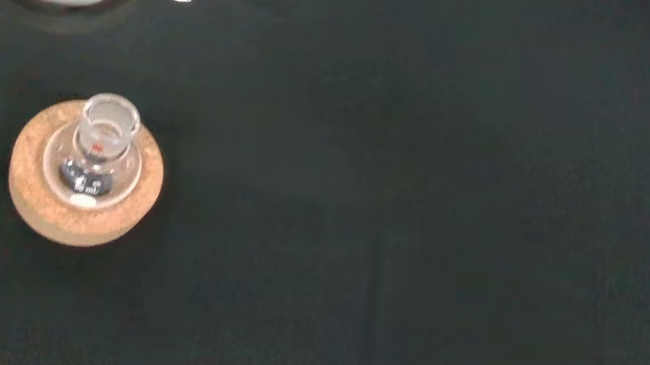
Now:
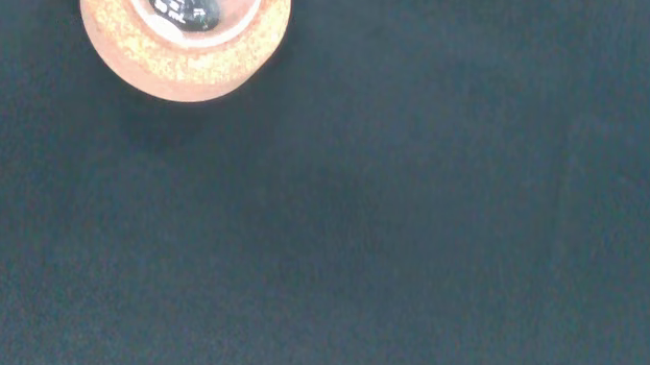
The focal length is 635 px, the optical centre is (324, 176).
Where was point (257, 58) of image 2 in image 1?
[139, 212]
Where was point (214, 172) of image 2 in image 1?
[111, 296]
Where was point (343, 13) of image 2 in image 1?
[205, 172]
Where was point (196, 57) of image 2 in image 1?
[95, 215]
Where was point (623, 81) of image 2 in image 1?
[417, 204]
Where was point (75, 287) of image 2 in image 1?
out of view
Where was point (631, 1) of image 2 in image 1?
[418, 147]
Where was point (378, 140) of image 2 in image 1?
[236, 261]
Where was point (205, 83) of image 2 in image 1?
[101, 232]
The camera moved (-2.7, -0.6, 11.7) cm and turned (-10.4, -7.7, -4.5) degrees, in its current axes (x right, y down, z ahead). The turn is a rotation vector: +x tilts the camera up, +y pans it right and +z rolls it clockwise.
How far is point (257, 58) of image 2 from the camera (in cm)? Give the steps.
Same point in image 1: (139, 212)
Lens distortion: small
Corrected for the turn = (139, 212) rotated by (10.4, 7.7, 4.5) degrees = (230, 86)
Parallax in y = 86 - 58 = 28 px
Pixels from centre = 86 - 176 = -90 px
Depth = (focal length × move down - pixels from centre × move ahead) / parallax = (635 × (-0.6) - (-90) × 11.7) / 28 = (-381 - (-1053)) / 28 = 672 / 28 = 24.0 cm
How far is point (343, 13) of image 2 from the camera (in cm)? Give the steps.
Same point in image 1: (205, 172)
Lens distortion: small
Corrected for the turn = (205, 172) rotated by (10.4, 7.7, 4.5) degrees = (296, 50)
Parallax in x = 296 - 343 = -47 px
Pixels from centre = 296 - 324 = -28 px
Depth = (focal length × move right - pixels from centre × move ahead) / parallax = (635 × (-2.7) - (-28) × 11.7) / (-47) = (-1714.5 - (-327.6)) / (-47) = -1386.9 / (-47) = 29.5 cm
